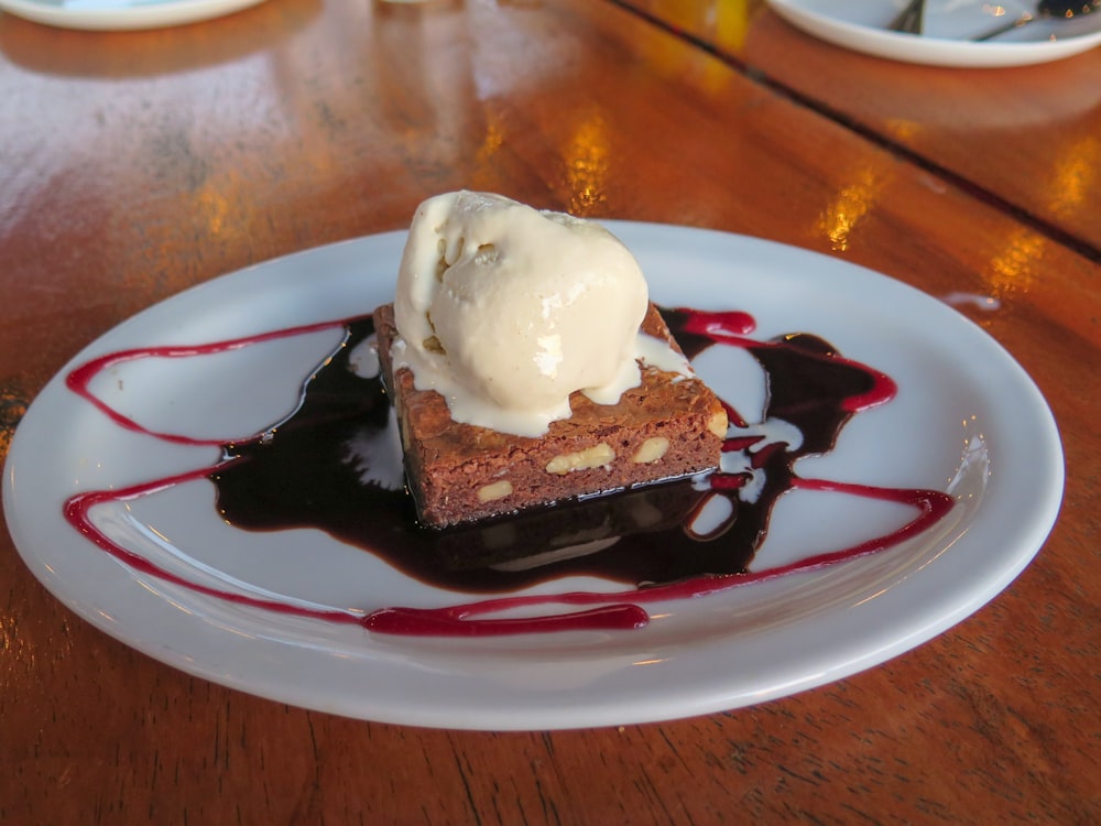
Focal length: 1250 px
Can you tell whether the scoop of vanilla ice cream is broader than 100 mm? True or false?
false
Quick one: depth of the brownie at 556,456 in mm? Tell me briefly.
The brownie at 556,456 sits about 296 mm away.
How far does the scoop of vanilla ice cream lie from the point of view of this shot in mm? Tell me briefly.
It's roughly 284 mm from the lens.
